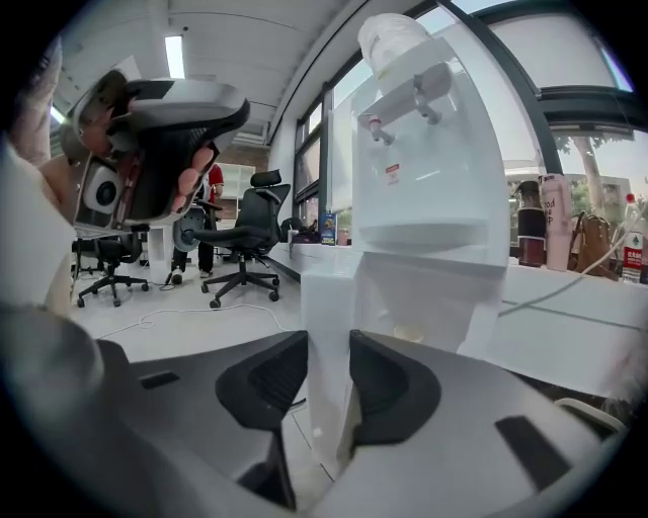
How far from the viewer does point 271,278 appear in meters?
1.405

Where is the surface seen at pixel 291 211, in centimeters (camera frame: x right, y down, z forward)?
(-58.9, -70.5, 235.9)

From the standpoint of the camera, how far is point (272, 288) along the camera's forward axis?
3.347 ft

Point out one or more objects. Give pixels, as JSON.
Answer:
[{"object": "white panel", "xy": [330, 304]}]

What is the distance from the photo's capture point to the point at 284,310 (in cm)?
89.9

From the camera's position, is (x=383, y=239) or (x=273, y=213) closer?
(x=383, y=239)

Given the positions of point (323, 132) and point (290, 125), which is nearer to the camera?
point (323, 132)

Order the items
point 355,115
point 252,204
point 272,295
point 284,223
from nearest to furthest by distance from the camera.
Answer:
point 355,115 → point 272,295 → point 252,204 → point 284,223

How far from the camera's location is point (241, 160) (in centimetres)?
264.1

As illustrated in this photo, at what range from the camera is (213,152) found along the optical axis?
0.086 meters

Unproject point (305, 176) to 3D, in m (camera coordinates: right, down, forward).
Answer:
(-0.337, -1.181, 2.112)

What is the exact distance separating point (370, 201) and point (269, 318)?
2.557 feet

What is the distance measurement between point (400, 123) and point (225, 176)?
3284 mm

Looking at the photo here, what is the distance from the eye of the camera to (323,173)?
1.528 m

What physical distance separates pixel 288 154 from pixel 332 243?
6.273 ft

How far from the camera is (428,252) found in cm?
20.4

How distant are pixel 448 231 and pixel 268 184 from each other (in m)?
1.598

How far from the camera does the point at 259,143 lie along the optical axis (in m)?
2.601
